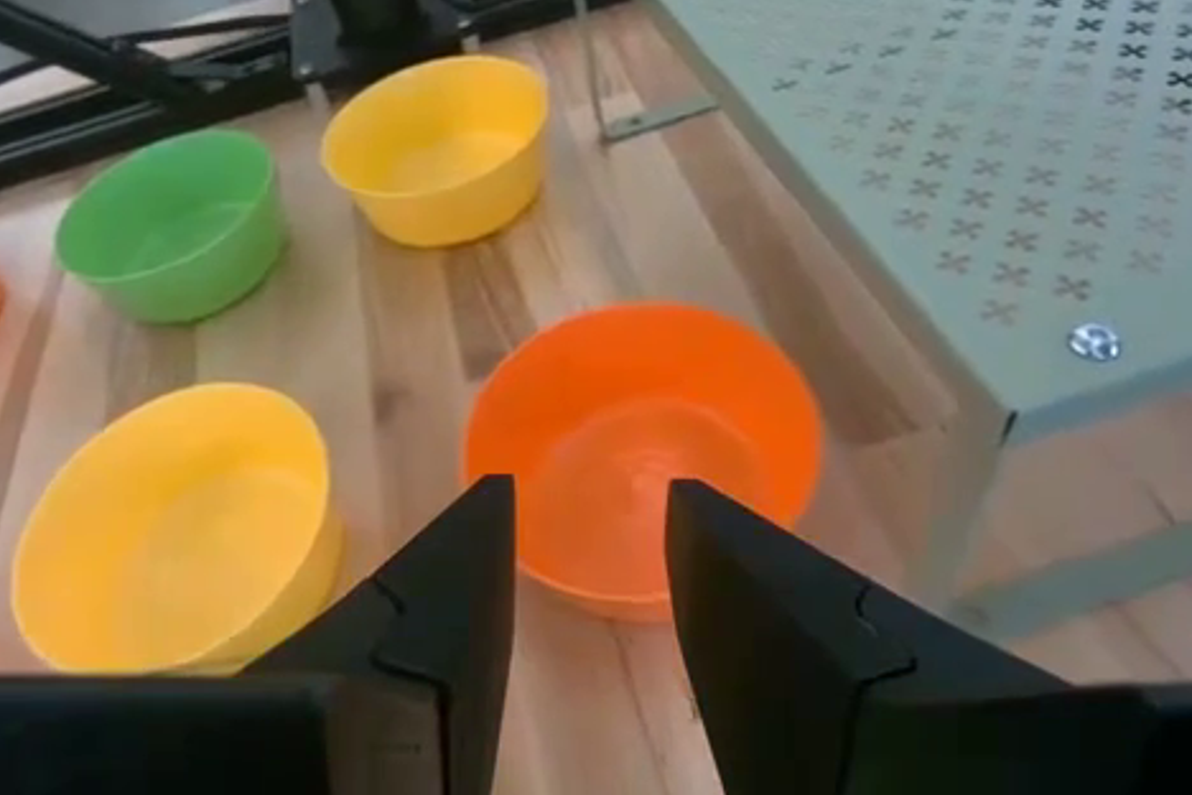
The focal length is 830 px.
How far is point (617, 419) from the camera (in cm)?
33.4
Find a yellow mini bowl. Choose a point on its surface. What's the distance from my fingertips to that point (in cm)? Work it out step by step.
Where the fingertips would meet: pixel (597, 511), depth ≈ 10.9 cm
Yellow mini bowl: pixel (434, 141), depth ≈ 47.6 cm
Ahead = object depth - fingertip depth = 47.6 - 10.9 = 36.7 cm
Right of the fingertips ≈ -5.8 cm
Down from the fingertips ≈ -14.9 cm
Straight-line distance = √(ahead² + right² + down²) = √(36.7² + (-5.8)² + (-14.9)²) = 40.0 cm
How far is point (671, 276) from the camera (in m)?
0.39
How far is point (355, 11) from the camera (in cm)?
53.4
